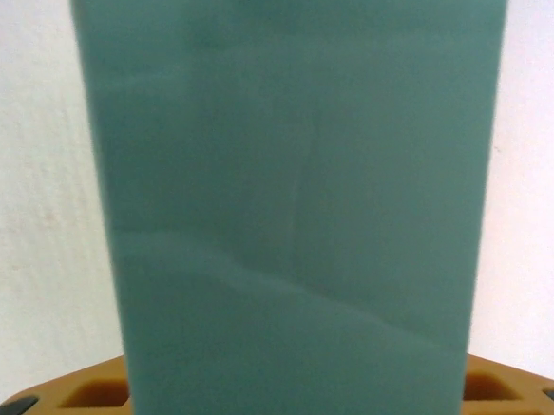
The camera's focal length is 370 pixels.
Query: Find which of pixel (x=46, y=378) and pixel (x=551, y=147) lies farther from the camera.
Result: pixel (x=551, y=147)
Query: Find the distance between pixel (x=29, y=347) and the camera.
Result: 0.118 m
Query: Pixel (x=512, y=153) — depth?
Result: 0.217 m
